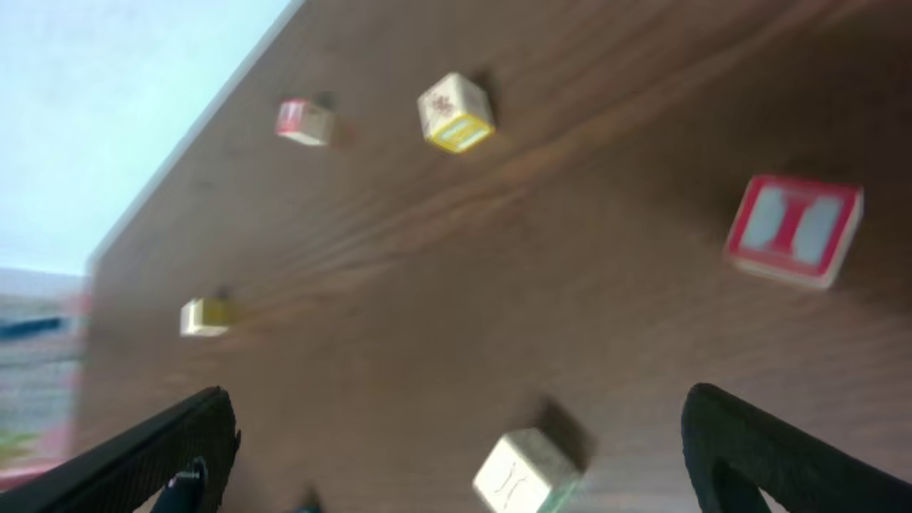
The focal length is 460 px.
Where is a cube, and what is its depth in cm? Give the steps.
Pixel: (305, 120)
Opposite edges: (278, 116), (331, 127)
Size in the image = √((331 − 278)² + (127 − 116)²) = 54 px
Actual size ≈ 4.5 cm
Depth = focal length × actual size / size in the image = 460 × 4.5 / 54 = 38.3 cm
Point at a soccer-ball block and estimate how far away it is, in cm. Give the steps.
Pixel: (204, 312)
Opposite edges: (205, 298), (205, 335)
Size in the image = 335 − 298 = 37 px
Actual size ≈ 3.8 cm
Depth = focal length × actual size / size in the image = 460 × 3.8 / 37 = 47.2 cm
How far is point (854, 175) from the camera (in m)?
0.165
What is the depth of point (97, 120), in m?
0.618
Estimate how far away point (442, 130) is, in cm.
27.2
